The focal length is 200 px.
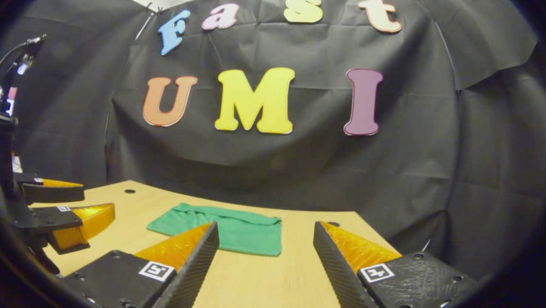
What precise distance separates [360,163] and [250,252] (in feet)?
1.852

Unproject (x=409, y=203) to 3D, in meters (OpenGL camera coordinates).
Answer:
(0.558, -0.242, -0.626)

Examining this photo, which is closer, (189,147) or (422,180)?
(422,180)

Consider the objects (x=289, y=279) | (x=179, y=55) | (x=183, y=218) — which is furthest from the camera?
(x=179, y=55)

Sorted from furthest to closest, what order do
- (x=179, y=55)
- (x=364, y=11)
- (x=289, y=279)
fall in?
(x=179, y=55), (x=364, y=11), (x=289, y=279)

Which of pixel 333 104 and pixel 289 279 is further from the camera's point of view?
pixel 333 104

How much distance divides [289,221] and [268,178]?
9.31 inches

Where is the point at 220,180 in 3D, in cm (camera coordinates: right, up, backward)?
(-23.7, -13.8, -85.7)

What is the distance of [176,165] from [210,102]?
38.2 cm

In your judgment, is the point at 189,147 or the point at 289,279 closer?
the point at 289,279

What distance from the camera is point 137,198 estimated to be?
0.657 m

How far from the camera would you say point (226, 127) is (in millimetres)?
830

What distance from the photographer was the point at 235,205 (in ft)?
2.674

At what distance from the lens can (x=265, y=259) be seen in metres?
0.432

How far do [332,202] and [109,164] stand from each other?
1.230 m

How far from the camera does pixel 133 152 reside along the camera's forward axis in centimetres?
89.2

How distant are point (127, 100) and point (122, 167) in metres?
0.441

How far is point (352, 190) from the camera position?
2.523ft

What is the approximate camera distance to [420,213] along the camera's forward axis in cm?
59.0

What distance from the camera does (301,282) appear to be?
1.110 feet

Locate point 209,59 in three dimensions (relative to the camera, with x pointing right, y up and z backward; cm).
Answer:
(-32.1, 53.5, -83.7)

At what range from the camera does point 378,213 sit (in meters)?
0.705

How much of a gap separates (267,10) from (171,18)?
0.706m
